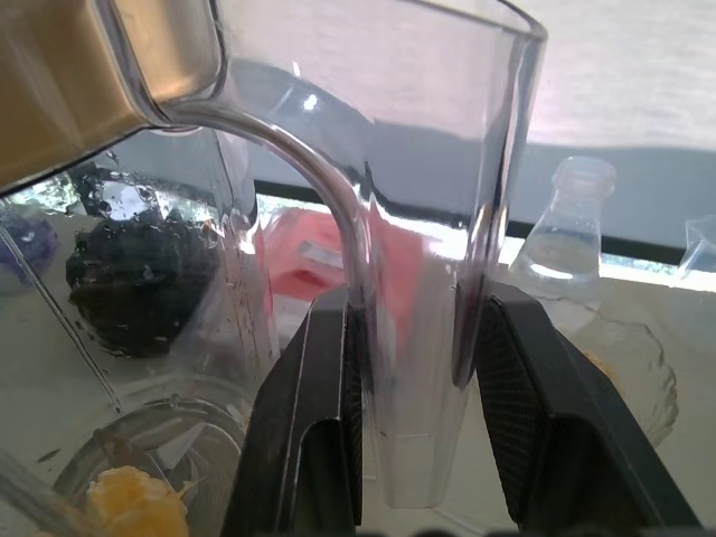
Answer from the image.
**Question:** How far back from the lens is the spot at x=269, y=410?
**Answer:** approximately 6.1 cm

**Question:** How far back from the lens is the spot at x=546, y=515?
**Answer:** approximately 6.4 cm

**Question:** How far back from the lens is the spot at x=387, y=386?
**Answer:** approximately 8.8 cm

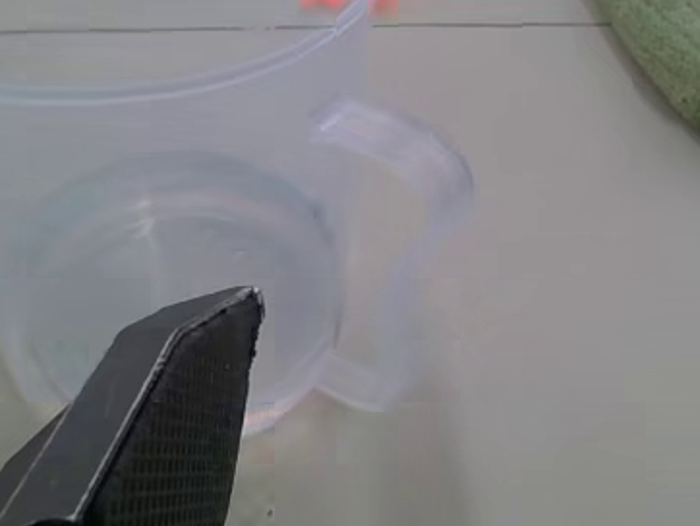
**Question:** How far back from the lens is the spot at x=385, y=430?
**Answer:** approximately 18.4 cm

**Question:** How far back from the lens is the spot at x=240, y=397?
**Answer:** approximately 9.0 cm

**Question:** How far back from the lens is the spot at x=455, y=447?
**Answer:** approximately 18.2 cm

